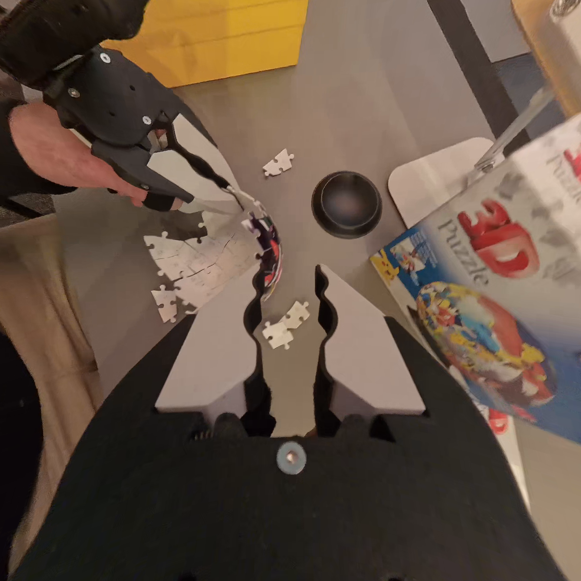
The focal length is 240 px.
Prompt: does point column 169, row 502 sit further than 1 in away from the lens
Return a boolean.
Response: true

Prompt: which one closer to camera, point column 88, row 282 or point column 254, row 215?
Response: point column 254, row 215

Prompt: How far apart are point column 169, row 502 and point column 129, row 121 in real space, point to point?
Response: roughly 9.3 in

Prompt: Camera-to-point column 129, row 121 range?
Response: roughly 7.2 in

Prompt: If I'm looking through this camera, how far away is point column 420, row 272?
Response: roughly 8.9 in

